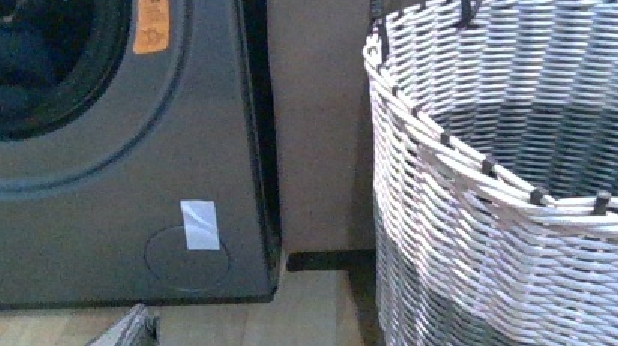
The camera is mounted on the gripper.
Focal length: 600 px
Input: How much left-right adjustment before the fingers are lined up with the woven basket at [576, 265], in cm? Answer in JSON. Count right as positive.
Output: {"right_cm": 12.5}
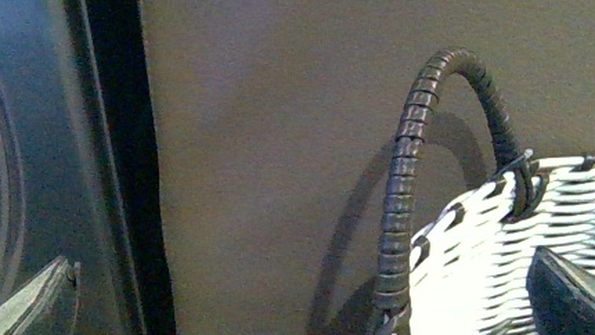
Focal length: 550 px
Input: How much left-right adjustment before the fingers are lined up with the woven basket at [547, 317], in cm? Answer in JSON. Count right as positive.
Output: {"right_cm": 4.2}
